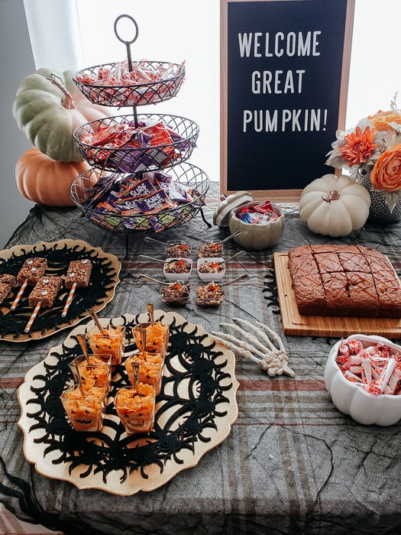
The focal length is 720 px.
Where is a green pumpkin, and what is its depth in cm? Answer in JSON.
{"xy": [53, 112], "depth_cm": 165.5}
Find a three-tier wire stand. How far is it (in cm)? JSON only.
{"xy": [143, 154], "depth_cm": 149.2}
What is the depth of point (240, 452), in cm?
116.3
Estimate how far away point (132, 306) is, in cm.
144.6
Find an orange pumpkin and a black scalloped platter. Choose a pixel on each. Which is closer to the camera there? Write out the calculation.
Orange pumpkin: at (46, 178), depth ≈ 172.8 cm
Black scalloped platter: at (111, 446), depth ≈ 116.3 cm
Compare the depths: 116.3 < 172.8
Closer: black scalloped platter
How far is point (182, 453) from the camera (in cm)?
114.9
